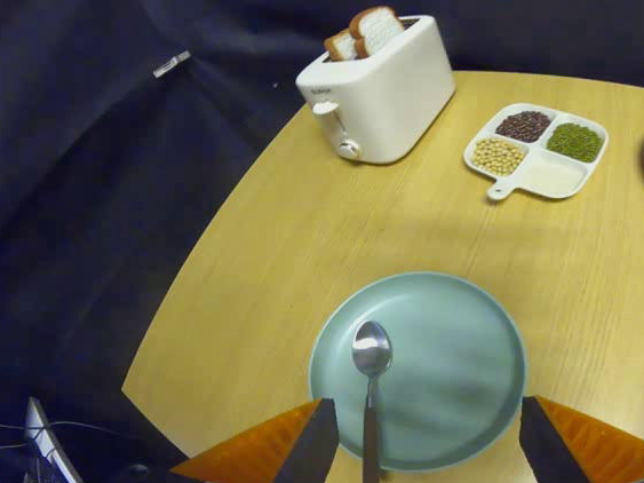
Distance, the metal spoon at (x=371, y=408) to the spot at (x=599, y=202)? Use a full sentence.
The vector from the metal spoon at (x=371, y=408) to the spot at (x=599, y=202) has a length of 13.6 inches.
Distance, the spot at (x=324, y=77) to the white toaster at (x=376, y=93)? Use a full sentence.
The vector from the spot at (x=324, y=77) to the white toaster at (x=376, y=93) has a length of 2.8 inches.
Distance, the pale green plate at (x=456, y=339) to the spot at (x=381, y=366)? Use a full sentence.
The vector from the pale green plate at (x=456, y=339) to the spot at (x=381, y=366) has a length of 3.0 inches.
